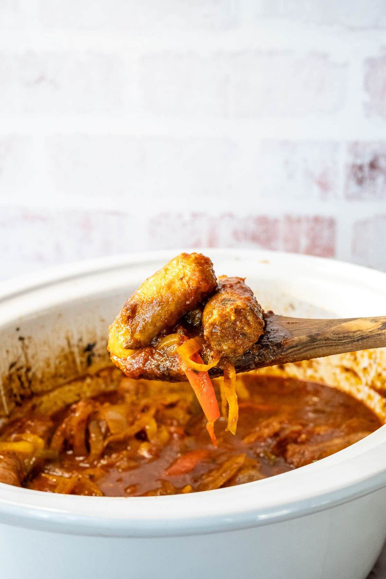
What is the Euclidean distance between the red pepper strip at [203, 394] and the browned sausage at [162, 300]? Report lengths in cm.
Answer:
6.4
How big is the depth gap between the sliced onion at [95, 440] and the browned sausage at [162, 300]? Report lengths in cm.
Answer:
13.4
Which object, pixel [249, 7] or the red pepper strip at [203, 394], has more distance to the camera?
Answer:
pixel [249, 7]
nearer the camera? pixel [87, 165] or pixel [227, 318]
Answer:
pixel [227, 318]
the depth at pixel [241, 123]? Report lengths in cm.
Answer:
86.8
